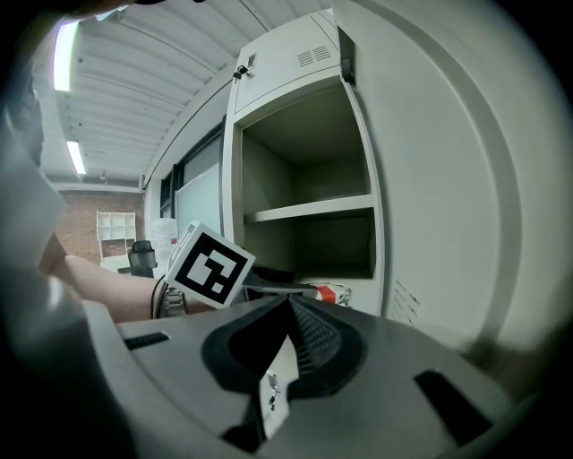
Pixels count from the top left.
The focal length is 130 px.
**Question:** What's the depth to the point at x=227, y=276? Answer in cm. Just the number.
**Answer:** 11.9

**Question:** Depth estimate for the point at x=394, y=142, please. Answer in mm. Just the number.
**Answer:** 92

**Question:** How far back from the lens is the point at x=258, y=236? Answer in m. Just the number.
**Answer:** 0.337

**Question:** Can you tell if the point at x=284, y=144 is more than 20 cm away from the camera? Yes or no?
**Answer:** yes

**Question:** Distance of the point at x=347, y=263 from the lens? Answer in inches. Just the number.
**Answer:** 21.5

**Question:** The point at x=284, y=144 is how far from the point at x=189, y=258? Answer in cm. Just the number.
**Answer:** 41.6

